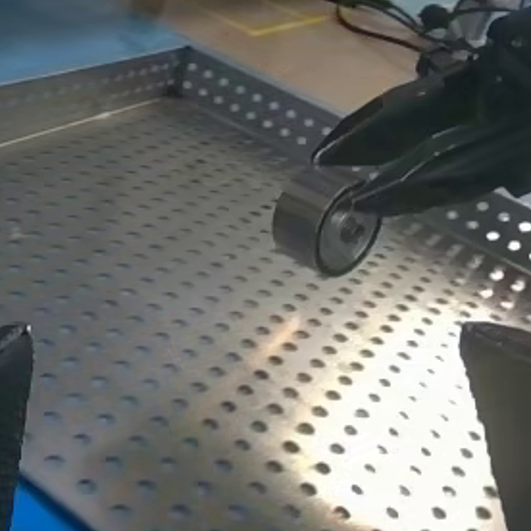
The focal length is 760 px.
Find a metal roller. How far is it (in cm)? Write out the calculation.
Location: (324, 231)
Edges: (303, 262), (349, 177)
Size in the image = √((349 - 303)² + (262 - 177)²) = 97 px
Actual size ≈ 3.1 cm
Distance from the camera = focal length × actual size / size in the image = 760 × 3.1 / 97 = 24.3 cm
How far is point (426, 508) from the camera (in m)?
0.292
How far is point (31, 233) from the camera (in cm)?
36.9
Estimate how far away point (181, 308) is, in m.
0.354
